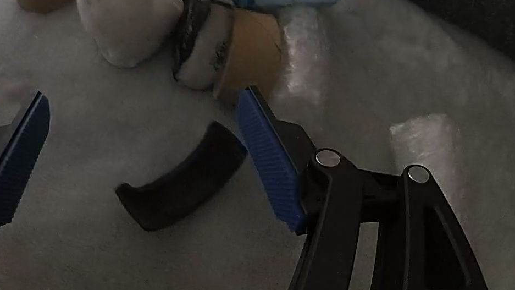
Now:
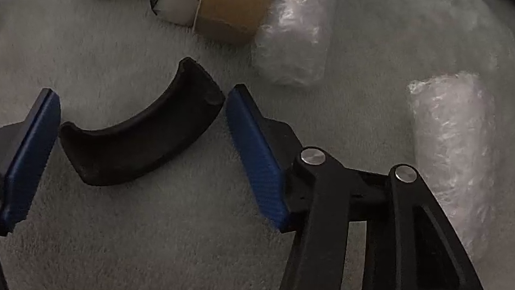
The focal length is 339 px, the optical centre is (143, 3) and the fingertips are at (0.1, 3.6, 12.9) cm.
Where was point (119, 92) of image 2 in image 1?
[154, 150]
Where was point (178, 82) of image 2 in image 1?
[210, 142]
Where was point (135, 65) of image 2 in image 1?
[165, 126]
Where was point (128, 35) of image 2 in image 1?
[155, 100]
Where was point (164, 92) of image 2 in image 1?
[194, 150]
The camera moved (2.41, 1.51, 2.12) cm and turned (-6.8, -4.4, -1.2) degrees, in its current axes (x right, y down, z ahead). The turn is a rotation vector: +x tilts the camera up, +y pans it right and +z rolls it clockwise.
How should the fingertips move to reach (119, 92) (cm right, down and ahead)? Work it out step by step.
Match in image 1: (154, 150)
Lens distortion: small
Without the rotation = (154, 150) rotated by (6.8, 4.4, 1.2) degrees = (177, 105)
Parallax in x = 177 − 119 = 58 px
Pixels from centre = 177 − 143 = 34 px
Depth = (focal length × move right − pixels from centre × move ahead) ÷ parallax = (339 × 2.41 − 34 × 2.12) ÷ 58 = (816.99 − 72.08) ÷ 58 = 744.91 ÷ 58 = 12.8 cm
Right of the camera = (x − centre x) × depth ÷ focal length = (119 − 143) × 12.8 ÷ 339 = -0.9 cm
Down from the camera = (y − centre y) × depth ÷ focal length = (92 − 3) × 12.8 ÷ 339 = 3.4 cm
Offset = (right, down, depth) − fingertips = (-0.9, 3.4, 12.8) − (0.1, 3.6, 12.9) = (-1.0, -0.2, -0.1) cm
Between the fingers? yes
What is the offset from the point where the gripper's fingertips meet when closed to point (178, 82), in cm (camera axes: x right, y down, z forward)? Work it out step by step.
Match in image 1: (210, 142)
Lens distortion: too large to triangulate
Depth by eye ≈ 10.9 cm
Right of the camera = (x − centre x) × depth ÷ focal length = (178 − 143) × 10.9 ÷ 339 = 1.1 cm
Down from the camera = (y − centre y) × depth ÷ focal length = (82 − 3) × 10.9 ÷ 339 = 2.5 cm
Offset = (right, down, depth) − fingertips = (1.1, 2.5, 10.9) − (0.1, 3.6, 12.9) = (1.0, -1.1, -2.0) cm
Between the fingers? maybe
